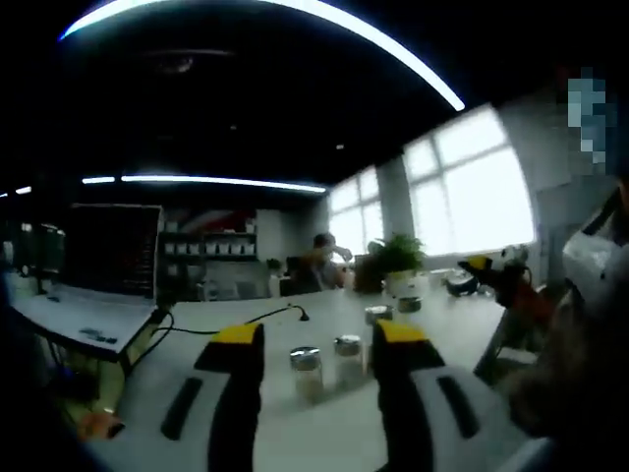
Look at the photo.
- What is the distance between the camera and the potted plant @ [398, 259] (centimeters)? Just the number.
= 113.5
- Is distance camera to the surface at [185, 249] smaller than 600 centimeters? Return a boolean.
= True
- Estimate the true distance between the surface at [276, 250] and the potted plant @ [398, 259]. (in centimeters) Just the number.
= 479.0
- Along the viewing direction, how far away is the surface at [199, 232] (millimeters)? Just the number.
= 4682
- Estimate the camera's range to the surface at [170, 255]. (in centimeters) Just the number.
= 410.7
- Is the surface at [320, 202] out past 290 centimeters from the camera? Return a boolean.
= True
